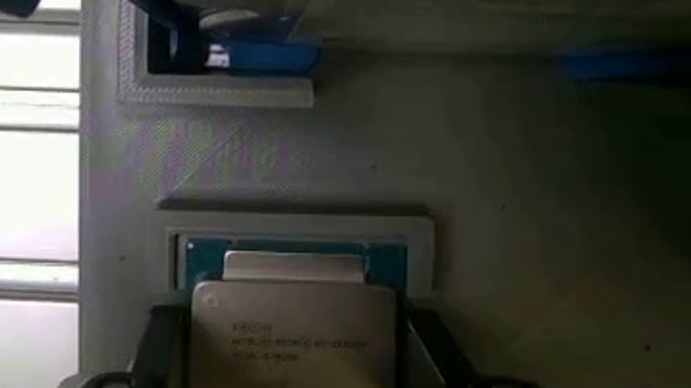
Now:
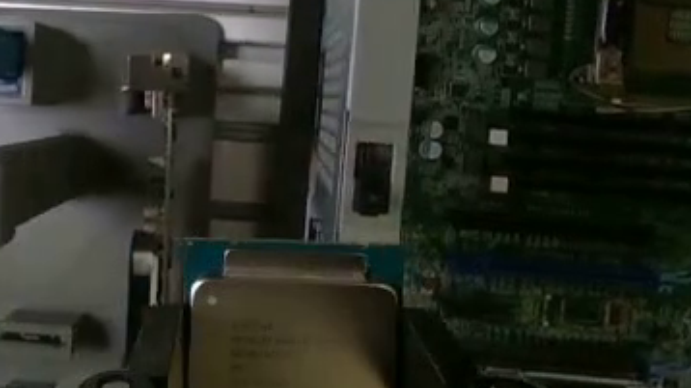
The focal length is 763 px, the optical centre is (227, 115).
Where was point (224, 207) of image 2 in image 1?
out of view
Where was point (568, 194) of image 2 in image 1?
out of view
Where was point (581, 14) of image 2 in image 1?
out of view
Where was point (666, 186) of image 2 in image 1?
out of view
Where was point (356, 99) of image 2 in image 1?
out of view
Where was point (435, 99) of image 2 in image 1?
out of view
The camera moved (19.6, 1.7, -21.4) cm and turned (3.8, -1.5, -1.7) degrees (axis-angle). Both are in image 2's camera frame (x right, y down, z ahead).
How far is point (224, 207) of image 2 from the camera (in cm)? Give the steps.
Same point in image 1: out of view, so can't triangulate
Estimated depth ≈ 37.2 cm
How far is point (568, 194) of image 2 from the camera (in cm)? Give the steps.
Same point in image 1: out of view, so can't triangulate
Estimated depth ≈ 34.7 cm
